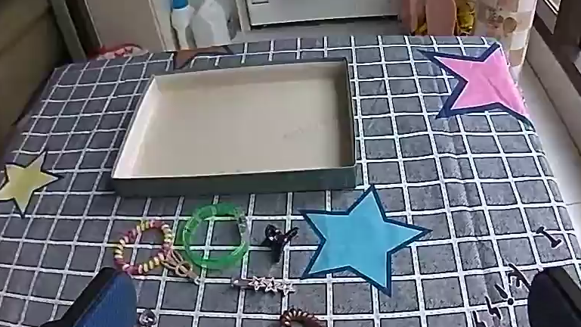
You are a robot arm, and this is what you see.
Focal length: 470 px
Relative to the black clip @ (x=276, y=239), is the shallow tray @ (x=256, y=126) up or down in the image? Up
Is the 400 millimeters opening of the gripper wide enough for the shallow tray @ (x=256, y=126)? Yes
